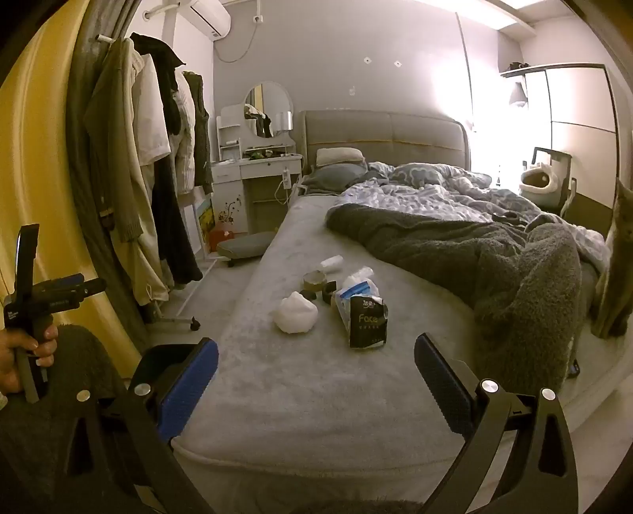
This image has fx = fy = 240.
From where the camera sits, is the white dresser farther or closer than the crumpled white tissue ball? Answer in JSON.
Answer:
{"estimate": "farther"}
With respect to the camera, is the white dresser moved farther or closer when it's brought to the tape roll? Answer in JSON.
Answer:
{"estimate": "closer"}
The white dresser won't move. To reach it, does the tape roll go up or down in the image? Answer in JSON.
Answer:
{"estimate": "up"}
